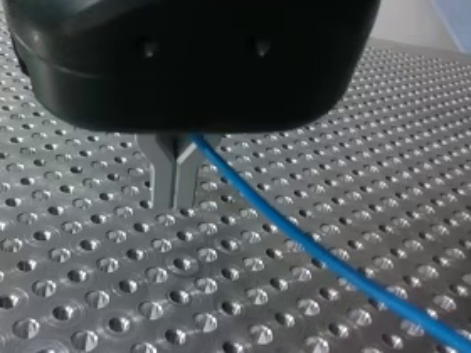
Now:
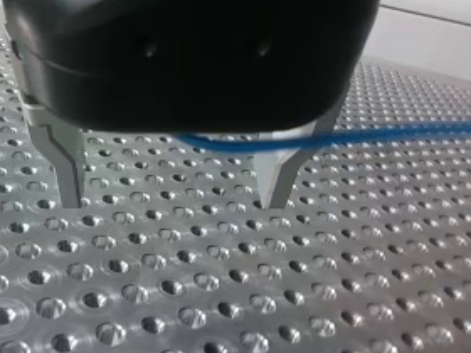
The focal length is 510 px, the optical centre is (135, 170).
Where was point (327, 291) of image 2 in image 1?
[303, 273]
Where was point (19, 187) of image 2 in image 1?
[10, 221]
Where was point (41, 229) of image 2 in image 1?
[47, 262]
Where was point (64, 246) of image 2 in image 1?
[74, 275]
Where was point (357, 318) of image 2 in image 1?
[333, 294]
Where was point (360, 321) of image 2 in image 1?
[336, 296]
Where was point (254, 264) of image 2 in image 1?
[240, 260]
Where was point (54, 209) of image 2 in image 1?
[52, 239]
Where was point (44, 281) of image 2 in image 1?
[68, 315]
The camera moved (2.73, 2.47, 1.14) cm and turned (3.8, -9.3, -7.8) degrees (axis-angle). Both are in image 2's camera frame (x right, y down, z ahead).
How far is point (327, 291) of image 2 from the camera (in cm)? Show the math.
Same point in image 1: (303, 273)
Lens distortion: small
Without the rotation = (303, 273) rotated by (-3.8, 9.3, 7.8) degrees = (385, 347)
Parallax in x = 385 - 327 = 58 px
Pixels from centre = 385 - 135 = 250 px
Depth = (focal length × move right - pixels from centre × move ahead) / parallax = (510 × 2.73 - 250 × 1.14) / 58 = (1392.3 - 285) / 58 = 1107.3 / 58 = 19.1 cm
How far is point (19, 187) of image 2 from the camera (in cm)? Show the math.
Same point in image 1: (10, 221)
Lens distortion: small
Without the rotation = (10, 221) rotated by (-3.8, 9.3, 7.8) degrees = (86, 242)
Parallax in x = 86 - 19 = 67 px
Pixels from centre = 86 - 135 = -49 px
Depth = (focal length × move right - pixels from centre × move ahead) / parallax = (510 × 2.73 - (-49) × 1.14) / 67 = (1392.3 - (-55.86)) / 67 = 1448.16 / 67 = 21.6 cm
